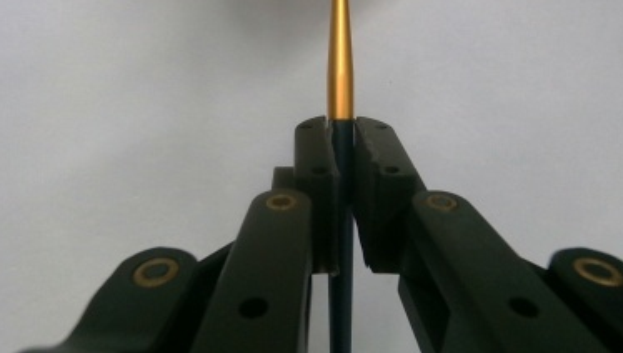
Which is further off, the spot at (217,139) or the spot at (335,232)?
Answer:
the spot at (217,139)
Estimate how far from the lens the spot at (438,208) is. (in mm) A rough figure will do.
Answer:
77 mm
Using depth, how far is the spot at (174,9) from the spot at (217,139), in mm? A rough figure will do.
Answer:
65 mm
Guess how far the spot at (607,132) is from the lens. (in mm) A rough figure will do.
Answer:
178 mm
What's the distance from my viewpoint to the spot at (75,285), in mm? A rough figure will do.
Answer:
154 mm
Is the gap between the camera and the spot at (174,9) smaller than 300 mm?
Answer:
yes
What is the direct line distance between the spot at (438,208) and the spot at (607,132), in mm? A rough figure will do.
Answer:
161 mm
